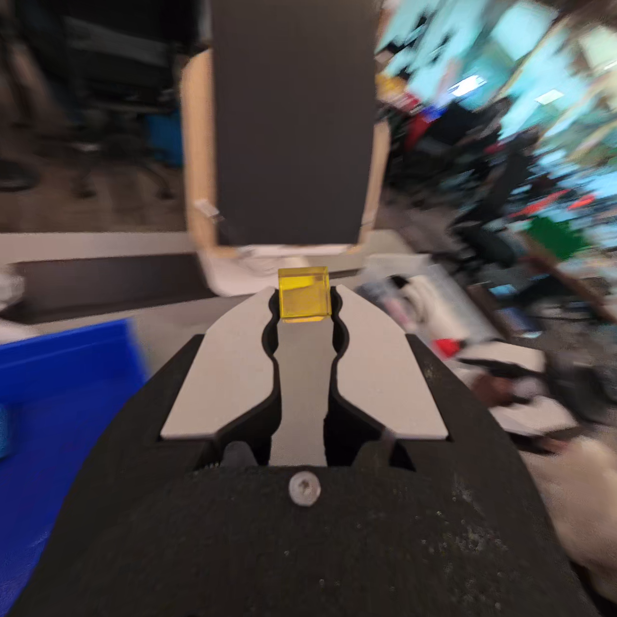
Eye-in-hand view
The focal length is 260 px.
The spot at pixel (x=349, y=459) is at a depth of 14.8 in.
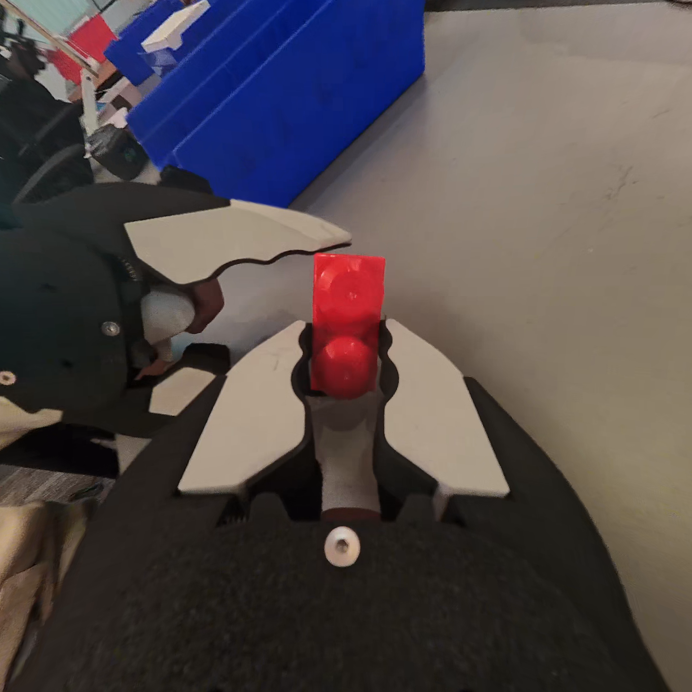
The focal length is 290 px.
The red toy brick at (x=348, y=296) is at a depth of 4.4 in.
